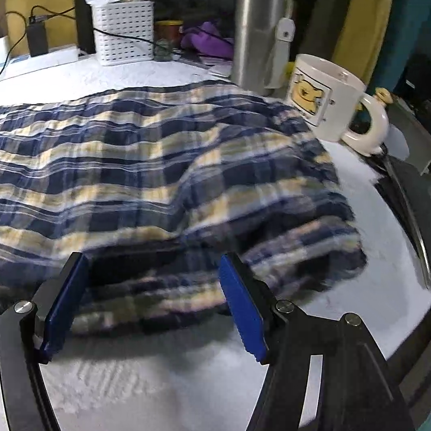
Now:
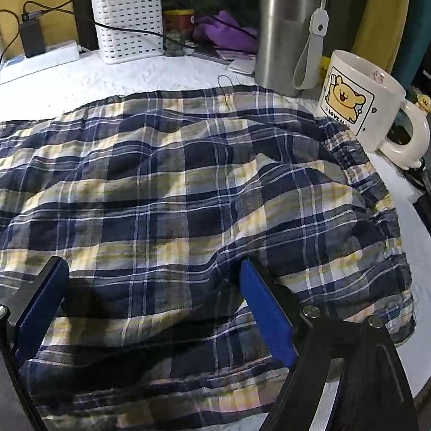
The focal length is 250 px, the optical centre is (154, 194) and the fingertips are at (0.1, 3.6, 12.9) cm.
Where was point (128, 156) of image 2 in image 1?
[120, 133]
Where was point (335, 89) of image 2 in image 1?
[297, 86]
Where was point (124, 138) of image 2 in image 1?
[116, 117]
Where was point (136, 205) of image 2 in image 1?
[125, 164]
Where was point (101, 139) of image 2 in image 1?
[98, 114]
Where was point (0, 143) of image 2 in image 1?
[16, 114]
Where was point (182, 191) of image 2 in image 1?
[159, 154]
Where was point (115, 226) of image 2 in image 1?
[110, 175]
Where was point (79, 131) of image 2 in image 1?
[81, 111]
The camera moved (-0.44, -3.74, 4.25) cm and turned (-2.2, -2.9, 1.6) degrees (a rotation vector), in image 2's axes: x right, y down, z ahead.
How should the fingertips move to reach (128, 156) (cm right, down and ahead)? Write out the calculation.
Same point in image 1: (120, 133)
Lens distortion: too large to triangulate
Depth ≈ 15.8 cm
Right of the camera = (x - centre x) × depth / focal length = (128 - 154) × 15.8 / 250 = -1.6 cm
Down from the camera = (y - centre y) × depth / focal length = (156 - 194) × 15.8 / 250 = -2.4 cm
Offset = (right, down, depth) - fingertips = (-1.6, -2.4, 15.8) - (0.1, 3.6, 12.9) = (-1.7, -6.0, 2.9) cm
Would the fingertips close on that exact spot? no
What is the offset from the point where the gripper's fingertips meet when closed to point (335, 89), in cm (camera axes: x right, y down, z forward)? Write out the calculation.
Same point in image 1: (297, 86)
Lens distortion: too large to triangulate
Depth ≈ 18.8 cm
Right of the camera ≈ 18.5 cm
Down from the camera ≈ -10.7 cm
Offset = (right, down, depth) - fingertips = (18.5, -10.7, 18.8) - (0.1, 3.6, 12.9) = (18.4, -14.3, 5.9) cm
Would the fingertips close on that exact spot? no
